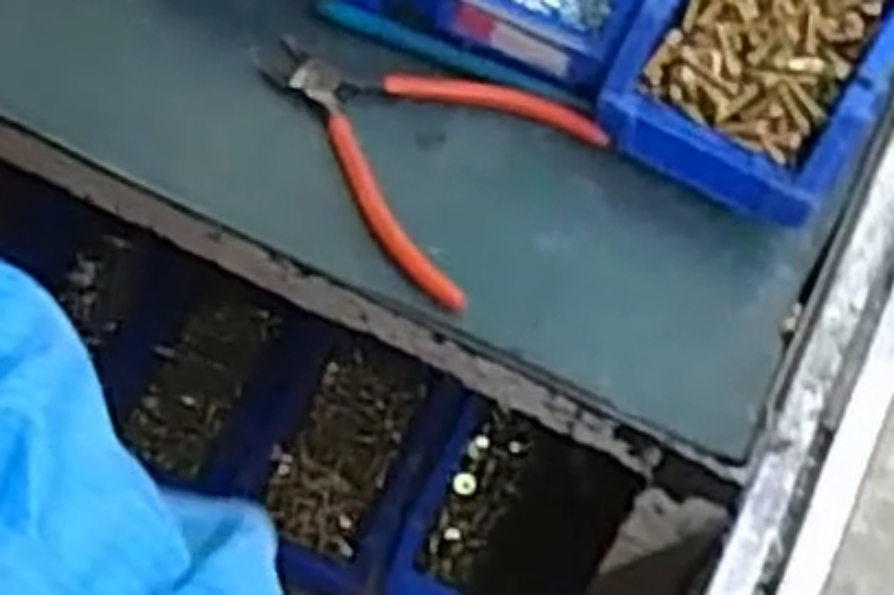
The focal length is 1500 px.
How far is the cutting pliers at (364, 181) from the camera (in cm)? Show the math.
Edge pixels: (266, 70), (607, 146)
Actual size across the line of sight ≈ 15.3 cm
Size in pixels = √((607 - 266)² + (146 - 70)²) = 349 px
Depth = focal length × actual size / size in pixels = 1500 × 15.3 / 349 = 65.8 cm
